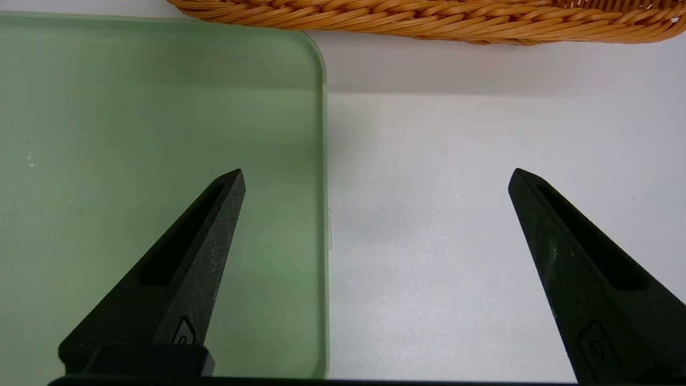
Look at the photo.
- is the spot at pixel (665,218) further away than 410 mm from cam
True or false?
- False
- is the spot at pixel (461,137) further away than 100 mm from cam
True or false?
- True
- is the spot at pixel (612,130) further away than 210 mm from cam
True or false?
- True
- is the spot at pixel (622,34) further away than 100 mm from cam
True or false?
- True
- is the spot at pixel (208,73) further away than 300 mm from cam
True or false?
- False
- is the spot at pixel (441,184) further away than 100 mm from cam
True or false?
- True
